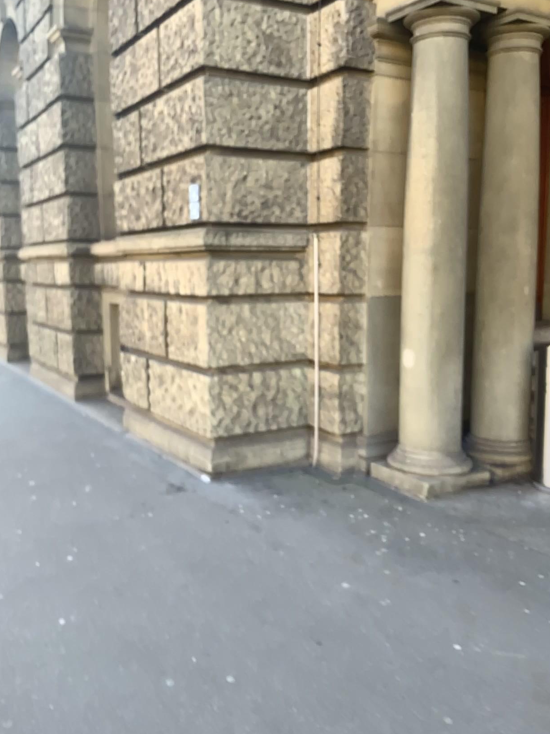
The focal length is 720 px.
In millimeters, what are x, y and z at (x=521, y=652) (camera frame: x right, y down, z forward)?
(972, 1125, 2903)

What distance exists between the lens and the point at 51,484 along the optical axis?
487cm

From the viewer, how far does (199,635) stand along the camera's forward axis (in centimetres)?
300

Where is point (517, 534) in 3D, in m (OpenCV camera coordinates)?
(1.35, 0.93, 4.07)

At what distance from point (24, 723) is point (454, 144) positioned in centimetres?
395

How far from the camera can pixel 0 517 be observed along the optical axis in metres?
4.27

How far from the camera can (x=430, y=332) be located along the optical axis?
473 centimetres

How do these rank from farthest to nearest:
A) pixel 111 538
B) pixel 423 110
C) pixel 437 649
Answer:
pixel 423 110
pixel 111 538
pixel 437 649

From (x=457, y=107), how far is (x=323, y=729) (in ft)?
12.4

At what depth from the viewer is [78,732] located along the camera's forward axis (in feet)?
7.81

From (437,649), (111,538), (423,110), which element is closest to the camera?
(437,649)

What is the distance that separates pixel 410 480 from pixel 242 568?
1.51m

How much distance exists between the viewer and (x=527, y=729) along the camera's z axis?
2.44m

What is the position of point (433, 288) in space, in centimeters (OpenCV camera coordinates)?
(103, -50, 469)

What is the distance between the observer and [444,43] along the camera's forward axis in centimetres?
455

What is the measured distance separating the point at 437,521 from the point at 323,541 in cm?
74

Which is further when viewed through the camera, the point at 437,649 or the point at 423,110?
the point at 423,110

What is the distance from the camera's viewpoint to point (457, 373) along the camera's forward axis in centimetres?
498

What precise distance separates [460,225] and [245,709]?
336cm

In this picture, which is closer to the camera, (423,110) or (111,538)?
(111,538)

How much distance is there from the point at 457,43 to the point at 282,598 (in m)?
3.55

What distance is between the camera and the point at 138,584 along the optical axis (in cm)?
345
